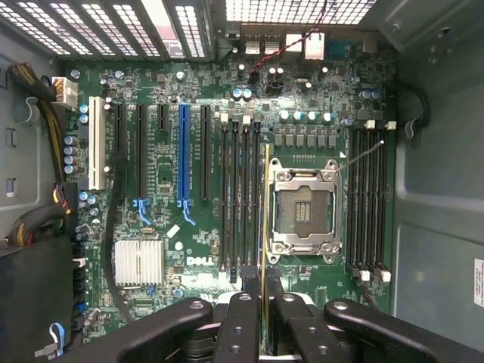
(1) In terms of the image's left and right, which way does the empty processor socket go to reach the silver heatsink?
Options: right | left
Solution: left
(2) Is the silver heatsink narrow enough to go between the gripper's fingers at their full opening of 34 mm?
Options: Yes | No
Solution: No
